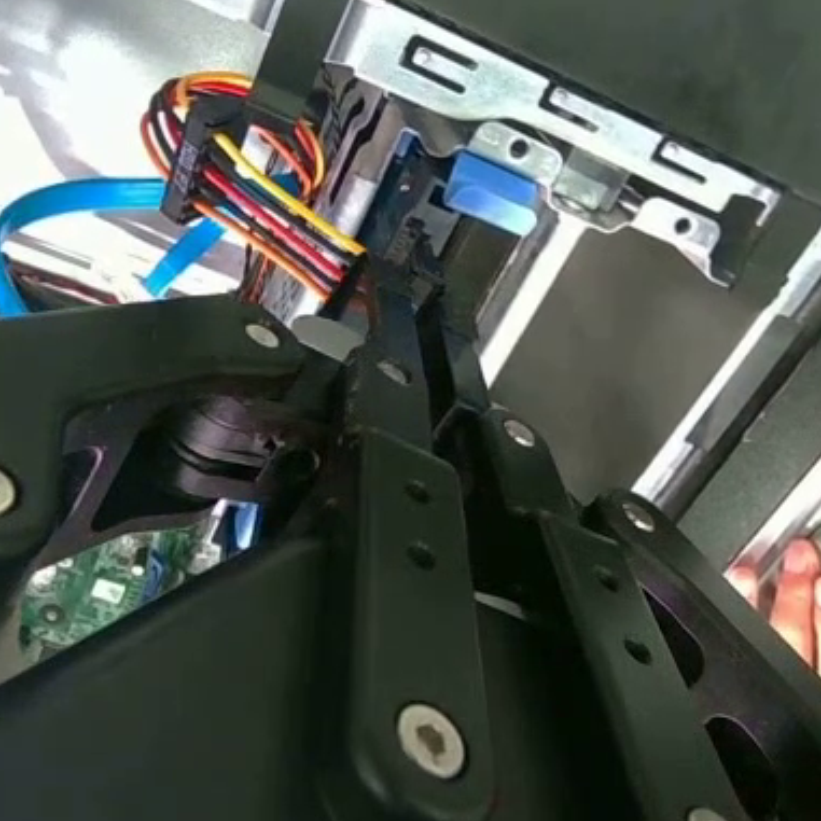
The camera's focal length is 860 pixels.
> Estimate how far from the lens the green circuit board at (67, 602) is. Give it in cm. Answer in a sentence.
The green circuit board at (67, 602) sits 39.1 centimeters from the camera.
